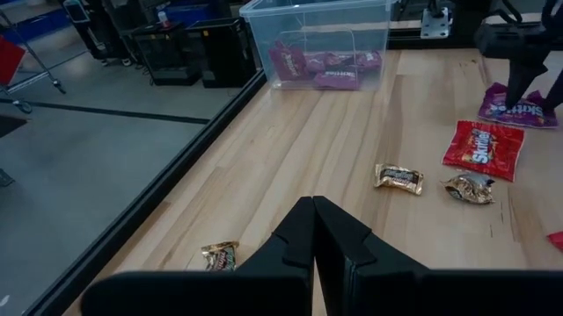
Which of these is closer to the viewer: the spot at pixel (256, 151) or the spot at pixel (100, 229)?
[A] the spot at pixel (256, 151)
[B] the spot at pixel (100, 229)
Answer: A
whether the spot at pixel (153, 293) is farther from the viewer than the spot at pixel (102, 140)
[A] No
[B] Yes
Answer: A
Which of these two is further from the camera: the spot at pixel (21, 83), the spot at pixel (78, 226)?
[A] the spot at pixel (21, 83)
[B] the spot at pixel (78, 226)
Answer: A
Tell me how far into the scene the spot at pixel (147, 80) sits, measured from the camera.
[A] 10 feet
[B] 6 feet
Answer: A
